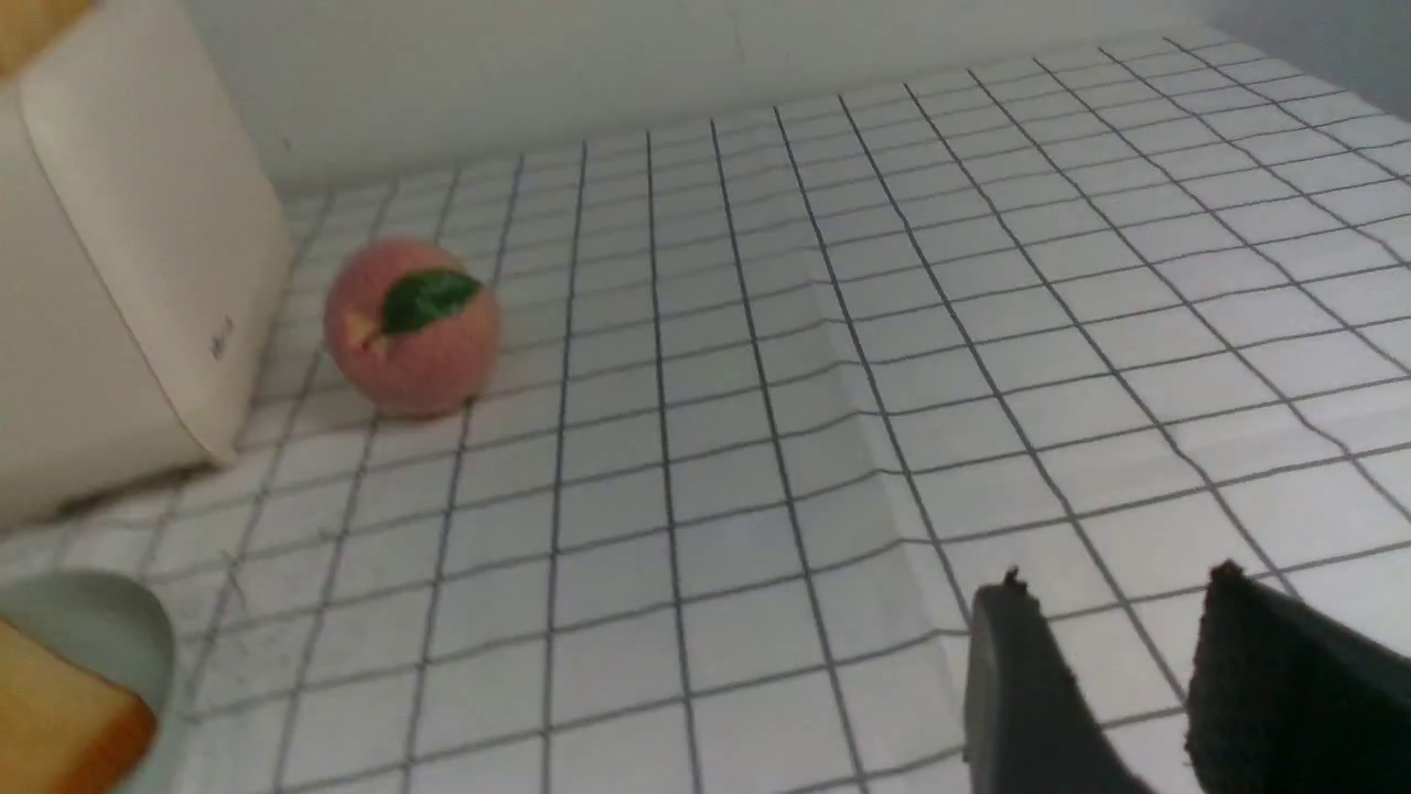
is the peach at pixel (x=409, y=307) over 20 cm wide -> No.
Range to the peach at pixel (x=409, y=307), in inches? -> Approx. 17.7 in.
